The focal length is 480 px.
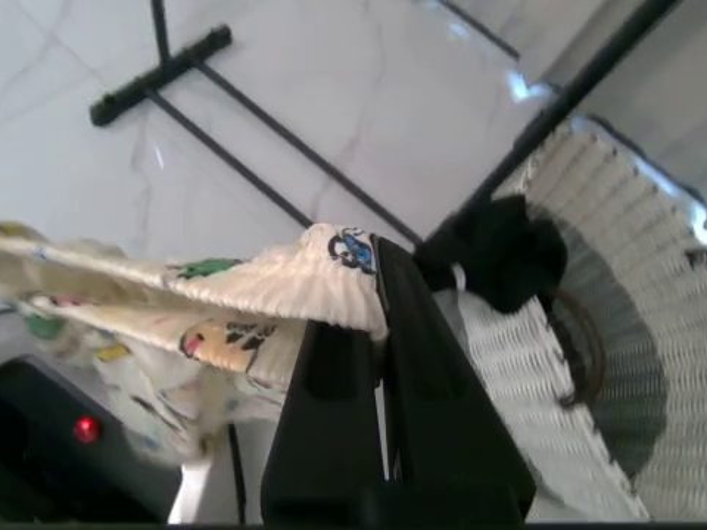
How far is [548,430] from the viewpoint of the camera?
561 millimetres

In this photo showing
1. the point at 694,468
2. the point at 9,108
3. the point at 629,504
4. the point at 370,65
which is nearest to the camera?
the point at 629,504

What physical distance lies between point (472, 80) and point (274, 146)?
2.003 ft

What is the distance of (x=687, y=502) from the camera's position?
58.1 cm

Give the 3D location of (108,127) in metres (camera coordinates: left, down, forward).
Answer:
(0.528, -0.296, 0.991)

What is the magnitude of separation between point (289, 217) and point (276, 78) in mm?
385

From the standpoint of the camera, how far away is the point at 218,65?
1.132 metres

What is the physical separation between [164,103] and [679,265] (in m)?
1.012

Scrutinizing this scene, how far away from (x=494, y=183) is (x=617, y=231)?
216mm

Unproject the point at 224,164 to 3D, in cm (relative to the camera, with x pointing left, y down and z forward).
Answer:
(28.3, -22.1, 103.1)

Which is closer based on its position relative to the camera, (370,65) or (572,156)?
(572,156)

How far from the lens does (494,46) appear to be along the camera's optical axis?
139.4 cm

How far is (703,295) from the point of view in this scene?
2.170 feet

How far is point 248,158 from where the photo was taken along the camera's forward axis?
1054mm

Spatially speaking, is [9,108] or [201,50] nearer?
[9,108]

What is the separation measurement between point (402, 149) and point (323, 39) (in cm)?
37.9

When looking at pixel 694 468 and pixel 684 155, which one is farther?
pixel 684 155

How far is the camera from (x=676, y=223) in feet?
2.208

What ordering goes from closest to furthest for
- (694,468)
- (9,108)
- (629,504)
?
(629,504)
(694,468)
(9,108)

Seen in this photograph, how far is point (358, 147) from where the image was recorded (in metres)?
1.145

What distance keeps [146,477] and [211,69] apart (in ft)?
3.006

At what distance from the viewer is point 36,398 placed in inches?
21.72

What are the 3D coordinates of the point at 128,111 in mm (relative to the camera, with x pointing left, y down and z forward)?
(495, -339, 1018)
